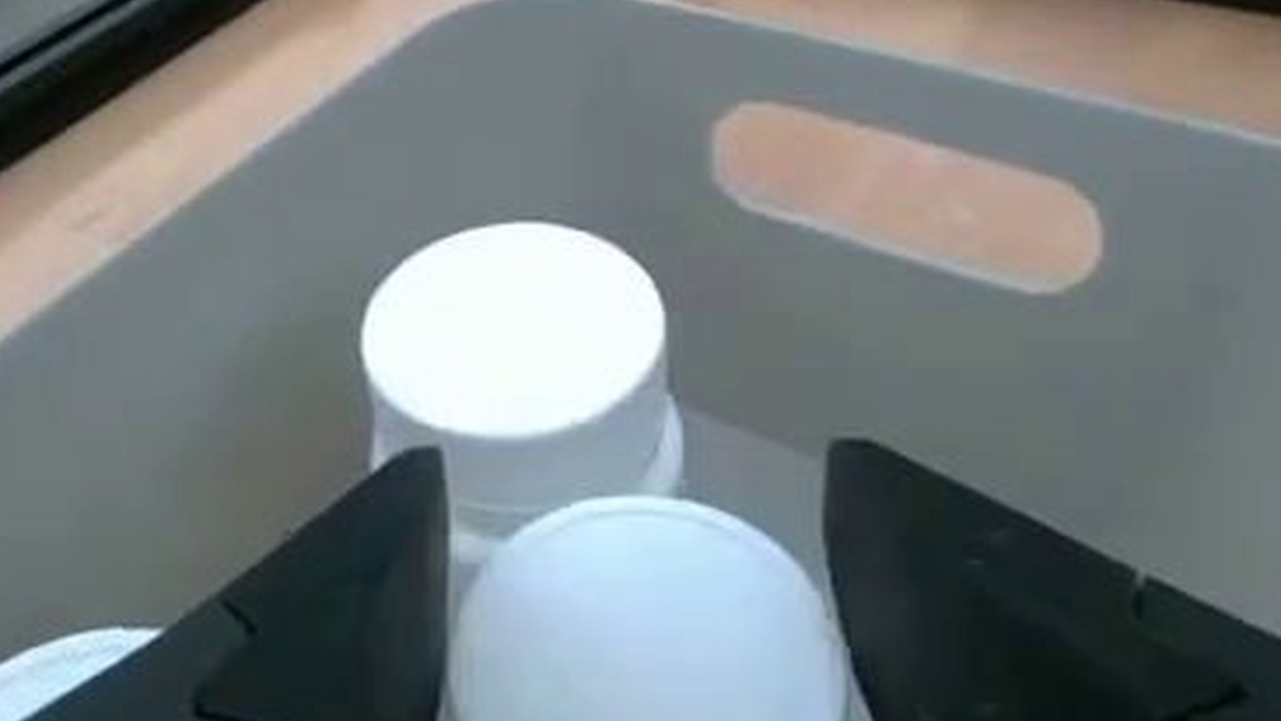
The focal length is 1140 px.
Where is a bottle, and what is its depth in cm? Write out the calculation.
Location: (509, 334)
Opposite edges: (373, 457), (662, 315)
Size in pixels = √((662 - 373)² + (457 - 315)²) = 322 px
Real size ≈ 3.5 cm
Distance = focal length · real size / size in pixels = 1140 · 3.5 / 322 = 12.4 cm
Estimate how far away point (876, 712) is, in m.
0.09
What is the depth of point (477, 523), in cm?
11.9
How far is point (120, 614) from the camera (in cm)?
14.7
